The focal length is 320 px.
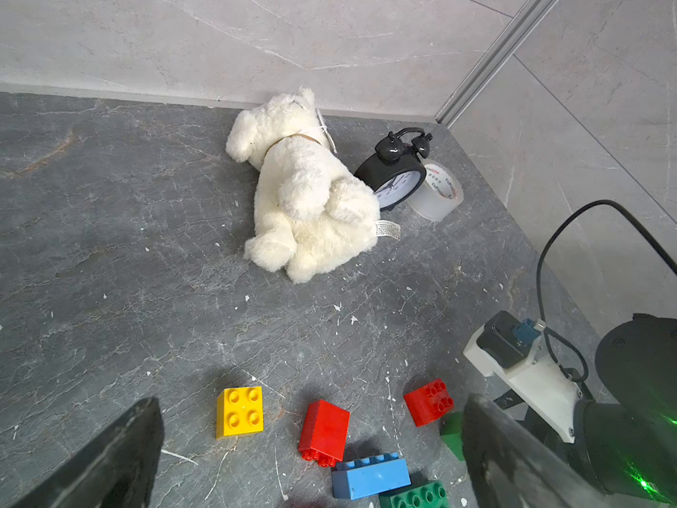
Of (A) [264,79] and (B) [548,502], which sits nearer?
(B) [548,502]

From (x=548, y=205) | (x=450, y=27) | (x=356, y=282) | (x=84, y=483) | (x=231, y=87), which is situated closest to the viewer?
(x=84, y=483)

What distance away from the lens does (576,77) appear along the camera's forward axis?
65.7 cm

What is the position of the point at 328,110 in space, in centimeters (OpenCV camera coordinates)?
(-2.3, -27.5, 63.9)

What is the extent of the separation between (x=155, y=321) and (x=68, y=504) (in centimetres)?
26.5

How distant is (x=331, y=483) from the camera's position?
11.95 inches

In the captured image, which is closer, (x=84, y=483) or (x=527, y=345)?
(x=84, y=483)

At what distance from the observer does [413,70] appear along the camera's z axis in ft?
2.200

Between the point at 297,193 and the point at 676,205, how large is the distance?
67.8 cm

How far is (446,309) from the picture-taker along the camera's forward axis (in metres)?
0.489

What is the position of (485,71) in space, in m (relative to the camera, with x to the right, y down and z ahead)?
(0.336, -0.398, 0.753)

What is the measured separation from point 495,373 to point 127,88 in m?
0.553

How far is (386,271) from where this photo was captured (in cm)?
47.0

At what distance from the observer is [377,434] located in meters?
0.347

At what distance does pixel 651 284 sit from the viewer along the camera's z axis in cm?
63.4

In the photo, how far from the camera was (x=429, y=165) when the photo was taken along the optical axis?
0.590 m

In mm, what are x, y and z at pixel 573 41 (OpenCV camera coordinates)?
(458, -392, 650)

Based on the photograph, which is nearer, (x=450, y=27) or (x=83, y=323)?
(x=83, y=323)

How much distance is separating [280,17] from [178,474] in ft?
1.736

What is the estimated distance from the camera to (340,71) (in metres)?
0.581

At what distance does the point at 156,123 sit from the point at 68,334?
27.2 centimetres

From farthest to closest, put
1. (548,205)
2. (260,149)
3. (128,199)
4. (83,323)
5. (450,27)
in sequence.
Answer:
(548,205) > (450,27) > (260,149) > (128,199) > (83,323)

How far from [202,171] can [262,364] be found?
0.242 metres
